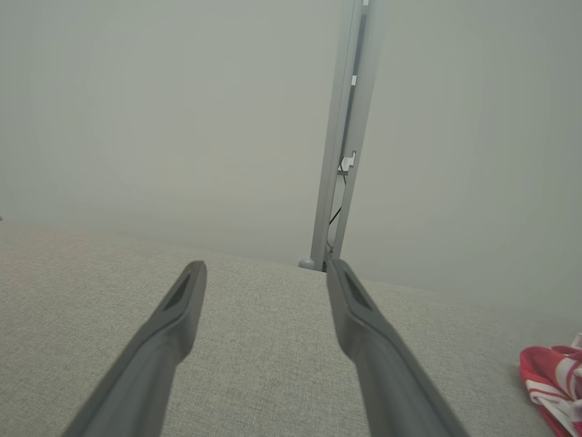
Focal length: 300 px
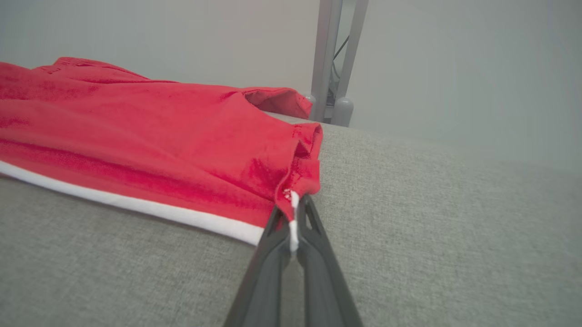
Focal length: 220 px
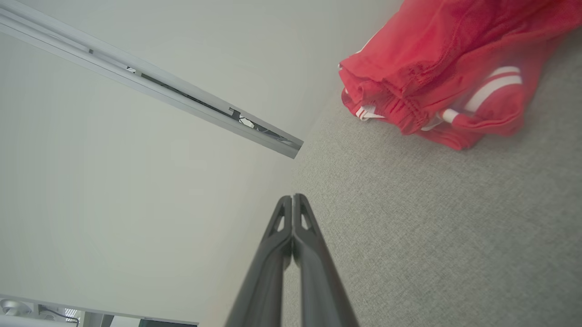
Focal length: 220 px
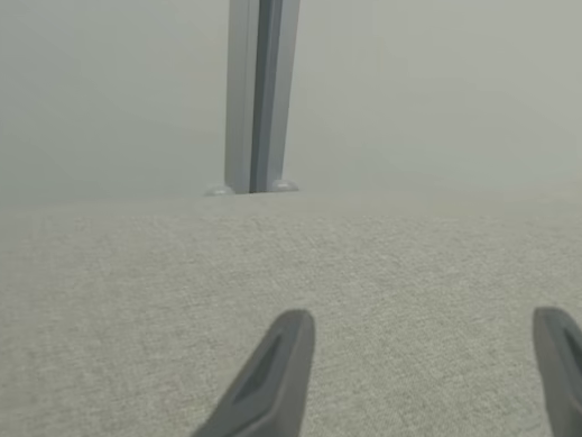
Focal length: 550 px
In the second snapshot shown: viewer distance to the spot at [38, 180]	14.1 centimetres
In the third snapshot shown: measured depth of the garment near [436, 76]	14.3 centimetres
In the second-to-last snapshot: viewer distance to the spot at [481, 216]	12.2 centimetres
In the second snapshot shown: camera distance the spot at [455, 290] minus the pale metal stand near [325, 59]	-26.7 centimetres
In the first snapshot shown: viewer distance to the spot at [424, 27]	53.1 centimetres
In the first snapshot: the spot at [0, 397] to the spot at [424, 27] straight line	73.0 centimetres
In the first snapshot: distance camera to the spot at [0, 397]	19.6 centimetres
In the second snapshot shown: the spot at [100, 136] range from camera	15.3 centimetres
